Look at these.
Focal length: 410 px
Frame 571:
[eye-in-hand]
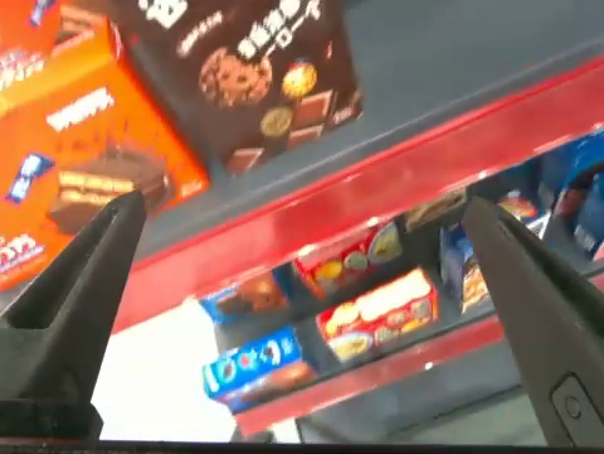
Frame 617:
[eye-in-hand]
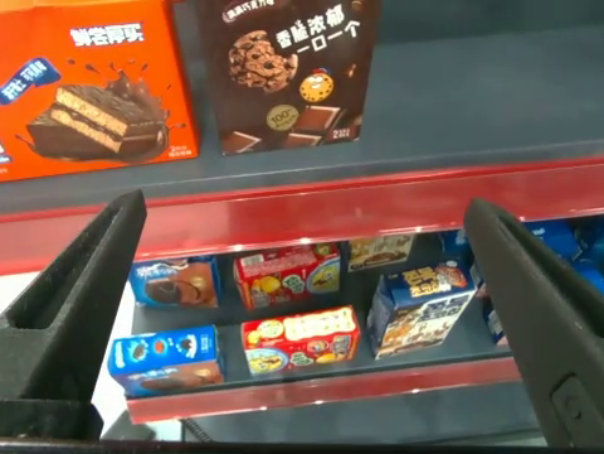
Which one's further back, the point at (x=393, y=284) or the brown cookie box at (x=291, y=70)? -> The point at (x=393, y=284)
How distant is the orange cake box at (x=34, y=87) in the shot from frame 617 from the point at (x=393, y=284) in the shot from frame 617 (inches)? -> About 16.0 inches
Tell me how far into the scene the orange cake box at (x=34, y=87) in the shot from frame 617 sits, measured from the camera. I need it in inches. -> About 7.8 inches
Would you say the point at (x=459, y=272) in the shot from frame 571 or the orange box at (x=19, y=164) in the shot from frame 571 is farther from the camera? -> The point at (x=459, y=272) in the shot from frame 571
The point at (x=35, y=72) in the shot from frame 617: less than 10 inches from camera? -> Yep
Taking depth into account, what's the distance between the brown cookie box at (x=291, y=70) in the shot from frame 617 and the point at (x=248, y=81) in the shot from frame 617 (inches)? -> About 0.9 inches
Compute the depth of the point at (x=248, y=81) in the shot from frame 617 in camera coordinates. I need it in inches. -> About 8.5 inches
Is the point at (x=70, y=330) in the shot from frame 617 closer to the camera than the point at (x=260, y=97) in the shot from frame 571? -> Yep
